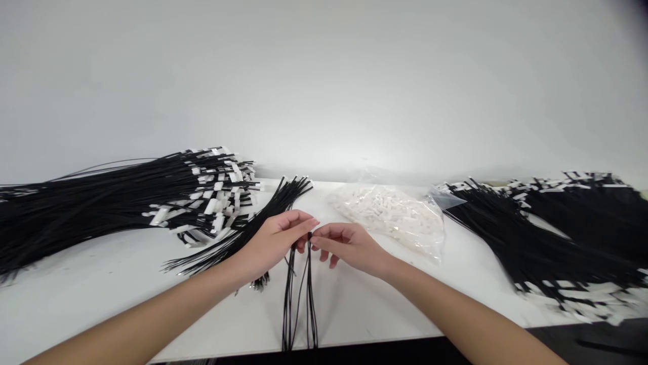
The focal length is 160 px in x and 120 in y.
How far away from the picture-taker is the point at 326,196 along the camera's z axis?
0.418m

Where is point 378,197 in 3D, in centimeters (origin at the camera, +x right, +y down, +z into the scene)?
(13.4, 6.0, 44.0)

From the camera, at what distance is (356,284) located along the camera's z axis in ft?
0.804

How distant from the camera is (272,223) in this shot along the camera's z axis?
0.699 ft

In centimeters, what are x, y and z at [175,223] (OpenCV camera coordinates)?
(-25.7, 9.5, 26.4)

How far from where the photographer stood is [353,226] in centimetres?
23.7

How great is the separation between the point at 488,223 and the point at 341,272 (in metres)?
0.374

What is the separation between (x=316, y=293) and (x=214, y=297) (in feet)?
0.433

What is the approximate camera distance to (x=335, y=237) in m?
0.256

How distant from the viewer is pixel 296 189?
423 millimetres

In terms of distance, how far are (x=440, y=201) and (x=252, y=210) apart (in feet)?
1.488

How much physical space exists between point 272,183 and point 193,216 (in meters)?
0.218

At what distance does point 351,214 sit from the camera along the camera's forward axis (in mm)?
368

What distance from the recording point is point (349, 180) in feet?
1.576

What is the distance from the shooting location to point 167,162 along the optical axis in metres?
0.314

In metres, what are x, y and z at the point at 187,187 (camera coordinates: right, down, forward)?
(-0.241, 0.015, 0.268)
